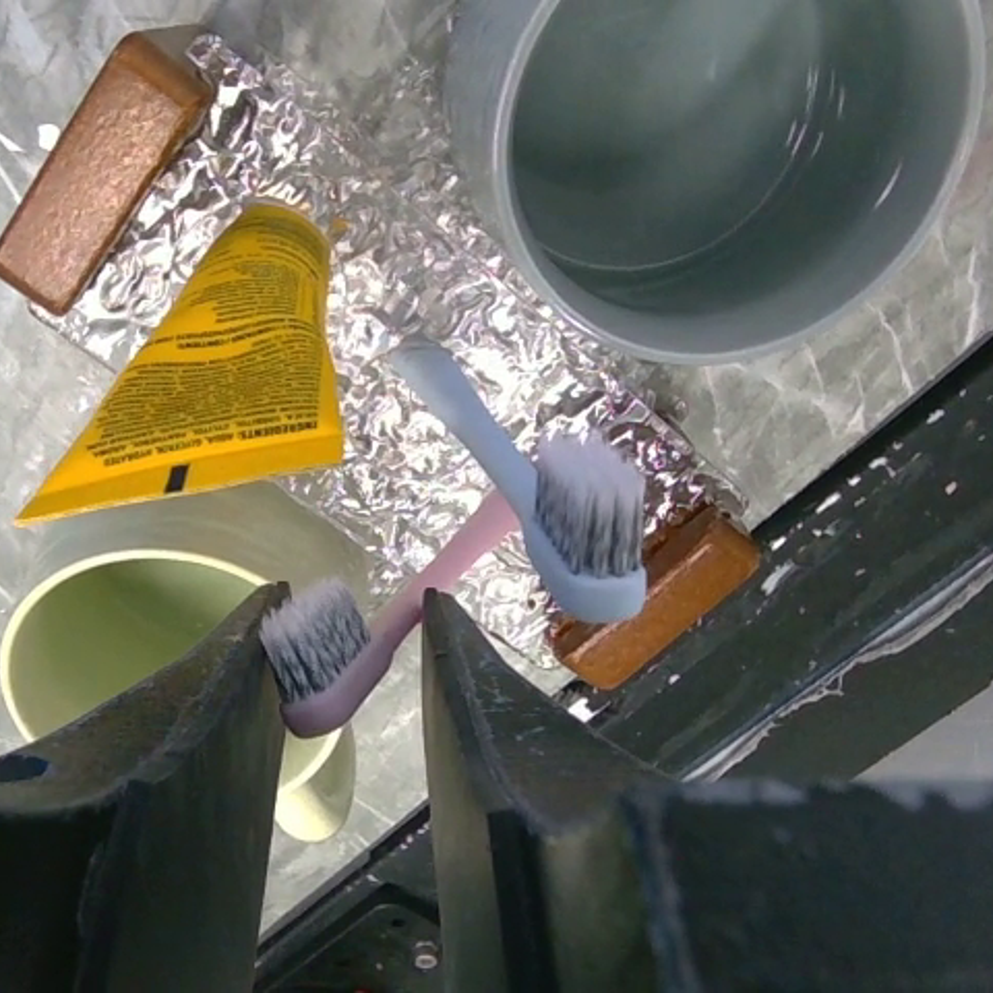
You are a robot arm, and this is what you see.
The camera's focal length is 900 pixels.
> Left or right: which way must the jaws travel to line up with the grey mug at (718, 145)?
Pretty sure it's right.
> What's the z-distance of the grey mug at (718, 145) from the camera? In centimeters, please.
23.9 cm or so.
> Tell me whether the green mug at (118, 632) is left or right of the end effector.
Left, judging by the image.
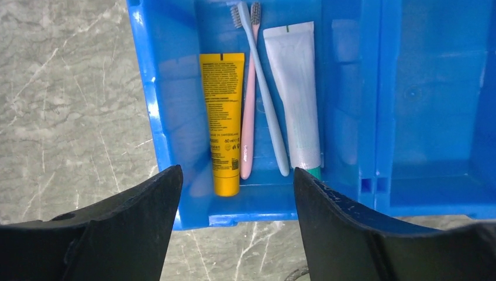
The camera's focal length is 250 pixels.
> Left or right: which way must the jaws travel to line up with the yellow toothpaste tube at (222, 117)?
Pretty sure it's left.
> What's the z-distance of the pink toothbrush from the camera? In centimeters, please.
27.1 cm or so.
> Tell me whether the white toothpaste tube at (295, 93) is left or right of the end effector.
Right, judging by the image.
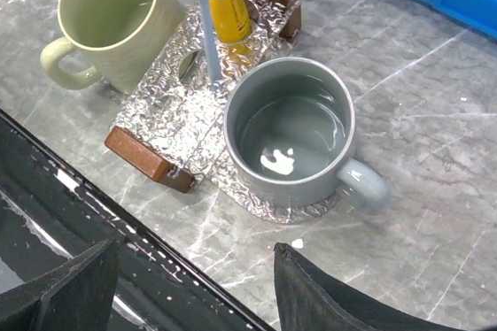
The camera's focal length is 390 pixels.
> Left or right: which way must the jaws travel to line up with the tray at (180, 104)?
Pretty sure it's left.
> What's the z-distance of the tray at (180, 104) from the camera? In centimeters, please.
30.9 cm or so.
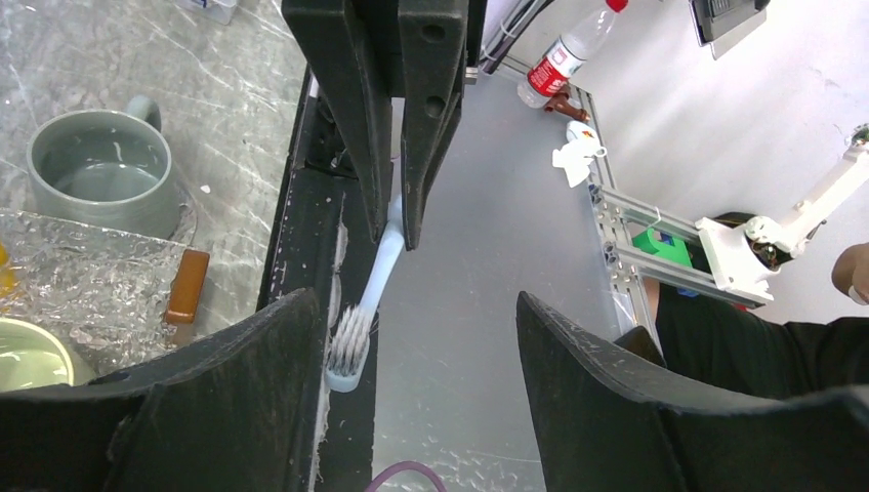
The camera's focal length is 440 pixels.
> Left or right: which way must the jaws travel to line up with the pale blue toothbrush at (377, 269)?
Pretty sure it's left.
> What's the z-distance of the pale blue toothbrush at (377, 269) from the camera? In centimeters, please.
18.4 cm or so.
